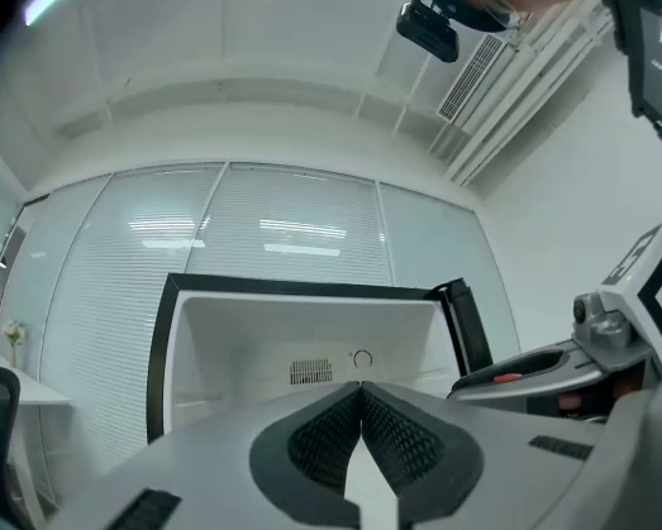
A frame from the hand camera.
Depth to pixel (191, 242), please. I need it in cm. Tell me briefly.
Close to 91.9cm.
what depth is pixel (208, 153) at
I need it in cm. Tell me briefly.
Maybe 125.3cm.
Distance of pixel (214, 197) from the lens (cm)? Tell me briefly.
107.8cm or so.
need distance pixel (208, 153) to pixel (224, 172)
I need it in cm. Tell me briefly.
30.6cm or so.
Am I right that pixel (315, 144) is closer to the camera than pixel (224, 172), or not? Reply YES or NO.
NO
